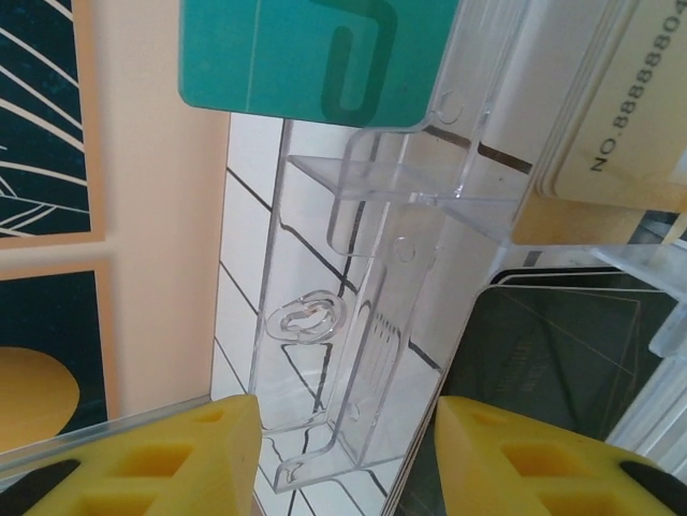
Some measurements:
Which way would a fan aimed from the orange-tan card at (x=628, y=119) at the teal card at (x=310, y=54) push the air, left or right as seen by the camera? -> left
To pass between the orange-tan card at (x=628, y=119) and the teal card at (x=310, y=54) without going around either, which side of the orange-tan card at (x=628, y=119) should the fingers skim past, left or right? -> left
